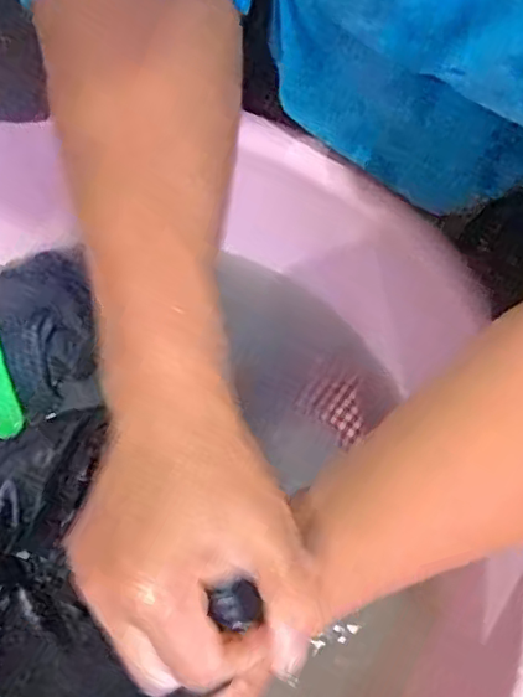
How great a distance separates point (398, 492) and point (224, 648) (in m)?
0.093

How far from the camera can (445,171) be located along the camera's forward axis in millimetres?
415

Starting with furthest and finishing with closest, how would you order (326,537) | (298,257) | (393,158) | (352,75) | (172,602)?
(298,257), (393,158), (352,75), (326,537), (172,602)

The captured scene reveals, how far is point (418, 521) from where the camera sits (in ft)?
0.935

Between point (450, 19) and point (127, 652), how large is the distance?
0.261 m

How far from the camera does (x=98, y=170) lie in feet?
1.024

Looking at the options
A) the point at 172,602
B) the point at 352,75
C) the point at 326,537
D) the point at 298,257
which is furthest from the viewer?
the point at 298,257

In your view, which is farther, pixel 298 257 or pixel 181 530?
pixel 298 257

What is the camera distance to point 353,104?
418 millimetres

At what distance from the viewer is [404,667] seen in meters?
0.469

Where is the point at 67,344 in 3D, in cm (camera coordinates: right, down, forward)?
(-15.0, -0.2, 56.1)

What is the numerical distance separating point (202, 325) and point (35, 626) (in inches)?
11.59

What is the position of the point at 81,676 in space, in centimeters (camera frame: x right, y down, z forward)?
(-12.1, 21.9, 46.3)

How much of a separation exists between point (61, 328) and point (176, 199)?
0.293 metres

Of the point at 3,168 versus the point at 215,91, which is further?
the point at 3,168

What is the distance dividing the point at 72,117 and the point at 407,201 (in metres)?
0.230

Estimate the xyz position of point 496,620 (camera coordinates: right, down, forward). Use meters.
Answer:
(0.141, 0.164, 0.409)

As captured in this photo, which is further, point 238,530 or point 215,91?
point 215,91

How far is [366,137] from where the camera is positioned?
437 mm

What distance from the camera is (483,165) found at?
389mm

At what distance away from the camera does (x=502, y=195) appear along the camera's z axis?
401mm

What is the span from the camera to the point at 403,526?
0.944 feet

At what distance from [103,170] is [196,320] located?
0.246 ft
